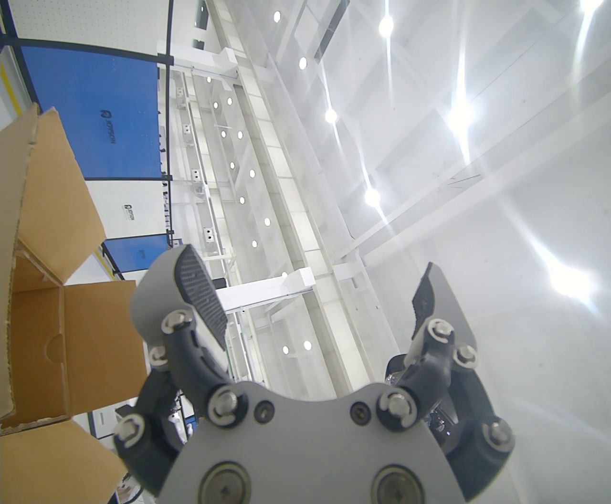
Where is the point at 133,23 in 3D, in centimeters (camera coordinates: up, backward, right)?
(165.7, -147.0, -130.2)

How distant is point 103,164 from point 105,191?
1.485 feet

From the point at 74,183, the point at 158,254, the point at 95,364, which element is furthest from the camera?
the point at 158,254

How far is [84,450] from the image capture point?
0.281 m

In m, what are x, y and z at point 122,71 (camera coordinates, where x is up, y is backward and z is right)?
(1.463, -1.704, -1.541)

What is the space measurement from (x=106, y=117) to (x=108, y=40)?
0.665m

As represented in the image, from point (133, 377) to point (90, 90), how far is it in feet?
8.344

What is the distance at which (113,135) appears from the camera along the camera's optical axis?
6.891 feet

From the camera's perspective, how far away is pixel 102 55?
155.5 centimetres

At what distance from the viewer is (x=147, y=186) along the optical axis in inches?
108.94

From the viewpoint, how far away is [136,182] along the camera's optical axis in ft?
8.764

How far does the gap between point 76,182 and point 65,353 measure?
29.7 cm

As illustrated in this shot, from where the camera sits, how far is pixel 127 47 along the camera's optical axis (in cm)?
157.7

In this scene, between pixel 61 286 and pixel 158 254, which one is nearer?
pixel 61 286

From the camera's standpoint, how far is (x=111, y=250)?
11.999ft

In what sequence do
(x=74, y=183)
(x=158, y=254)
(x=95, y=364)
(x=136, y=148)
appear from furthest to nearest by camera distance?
(x=158, y=254), (x=136, y=148), (x=95, y=364), (x=74, y=183)

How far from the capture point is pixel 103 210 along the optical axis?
113.10 inches

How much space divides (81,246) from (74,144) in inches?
106.14

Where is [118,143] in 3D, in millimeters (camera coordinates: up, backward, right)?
(1091, -2188, -1958)

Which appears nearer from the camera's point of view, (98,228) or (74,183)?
(74,183)

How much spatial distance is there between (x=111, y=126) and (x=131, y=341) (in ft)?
8.561

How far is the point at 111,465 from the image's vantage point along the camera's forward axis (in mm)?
300
